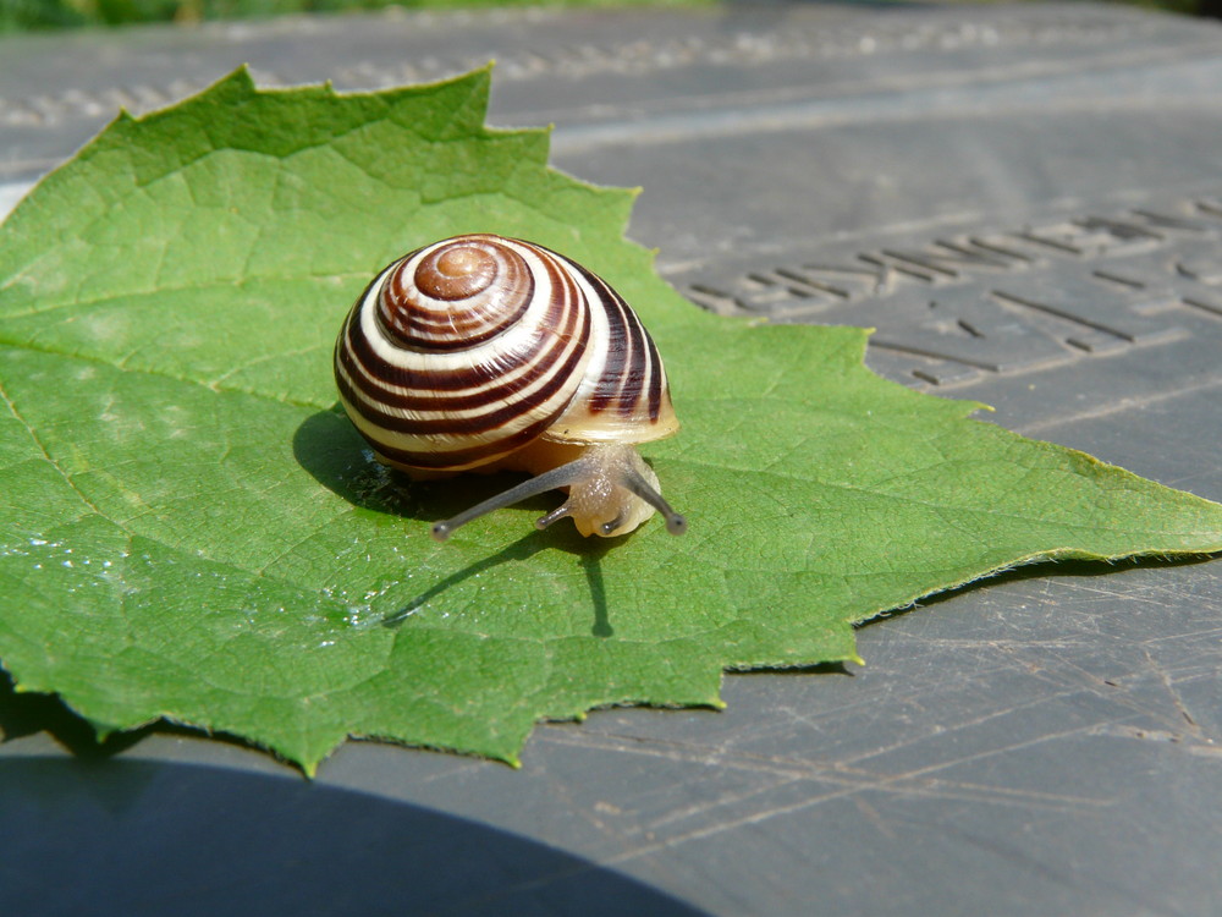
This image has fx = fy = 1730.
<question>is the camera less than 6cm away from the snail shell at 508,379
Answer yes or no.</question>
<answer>No.</answer>
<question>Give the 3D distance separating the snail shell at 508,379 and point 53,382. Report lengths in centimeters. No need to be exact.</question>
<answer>3</answer>
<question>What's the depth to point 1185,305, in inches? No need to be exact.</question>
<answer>5</answer>
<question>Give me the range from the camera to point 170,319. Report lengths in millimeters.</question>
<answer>115</answer>
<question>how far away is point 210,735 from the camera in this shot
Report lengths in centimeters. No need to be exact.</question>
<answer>9</answer>
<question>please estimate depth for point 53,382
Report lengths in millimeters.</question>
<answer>108</answer>
